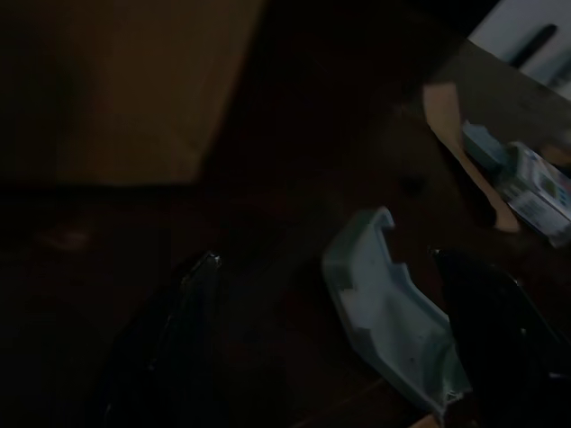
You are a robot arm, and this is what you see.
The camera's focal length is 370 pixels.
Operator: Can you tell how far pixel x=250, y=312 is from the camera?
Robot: 15.8 cm
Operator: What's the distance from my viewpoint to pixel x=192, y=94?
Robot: 13.5 cm
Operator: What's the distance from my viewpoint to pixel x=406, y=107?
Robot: 35.1 cm
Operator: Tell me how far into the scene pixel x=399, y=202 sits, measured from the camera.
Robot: 25.6 cm
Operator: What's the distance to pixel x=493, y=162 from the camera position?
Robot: 33.2 cm
